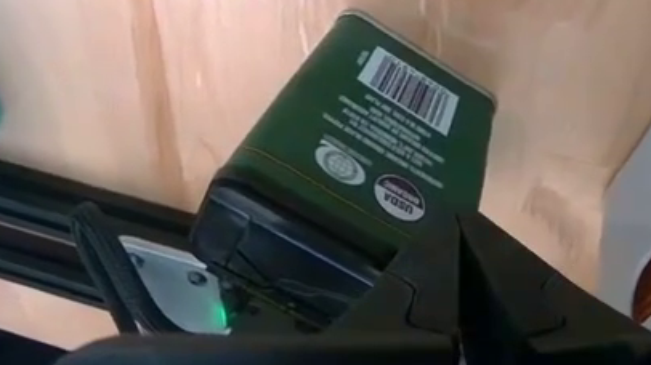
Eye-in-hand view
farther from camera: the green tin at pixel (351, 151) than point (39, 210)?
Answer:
no
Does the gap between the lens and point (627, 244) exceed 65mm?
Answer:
yes
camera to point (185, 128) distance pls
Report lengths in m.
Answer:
0.215m
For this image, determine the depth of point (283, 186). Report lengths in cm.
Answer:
10.7cm
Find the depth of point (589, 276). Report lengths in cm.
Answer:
19.3cm
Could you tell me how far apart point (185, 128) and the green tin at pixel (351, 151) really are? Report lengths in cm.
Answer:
11.5cm
